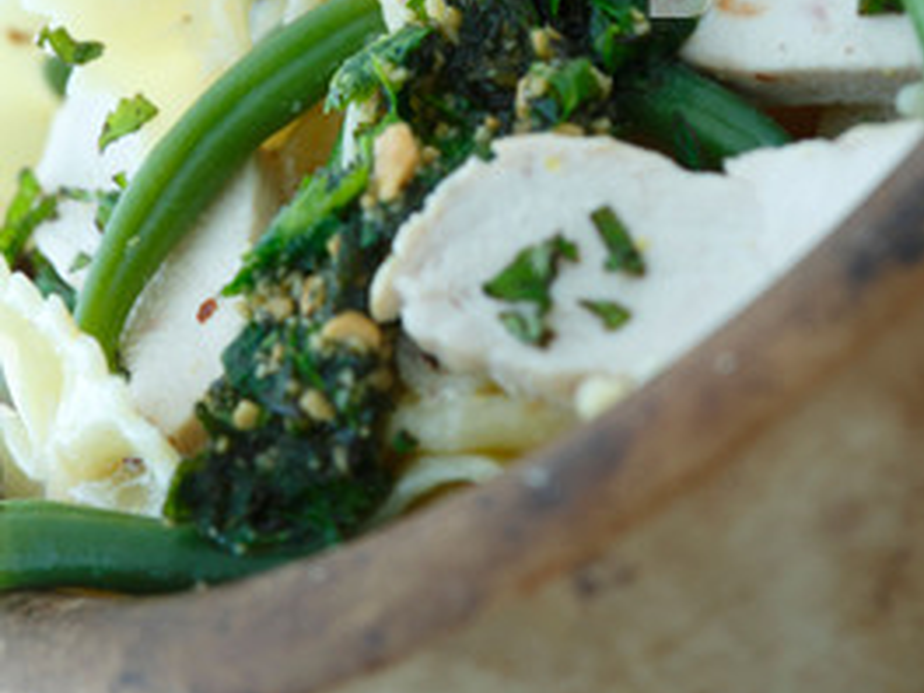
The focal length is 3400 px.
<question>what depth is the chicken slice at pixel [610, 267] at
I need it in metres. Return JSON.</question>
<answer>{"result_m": 0.290}</answer>
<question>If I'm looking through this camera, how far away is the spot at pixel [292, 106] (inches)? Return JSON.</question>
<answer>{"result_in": 13.0}</answer>
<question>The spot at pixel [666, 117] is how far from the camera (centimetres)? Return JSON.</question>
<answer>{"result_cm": 30.4}</answer>
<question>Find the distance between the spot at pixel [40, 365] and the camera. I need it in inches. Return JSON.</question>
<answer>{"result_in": 13.0}</answer>
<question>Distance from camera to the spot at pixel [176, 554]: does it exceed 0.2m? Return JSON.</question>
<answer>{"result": true}</answer>
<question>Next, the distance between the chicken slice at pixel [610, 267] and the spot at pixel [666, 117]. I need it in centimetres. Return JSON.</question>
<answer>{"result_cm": 1.9}</answer>
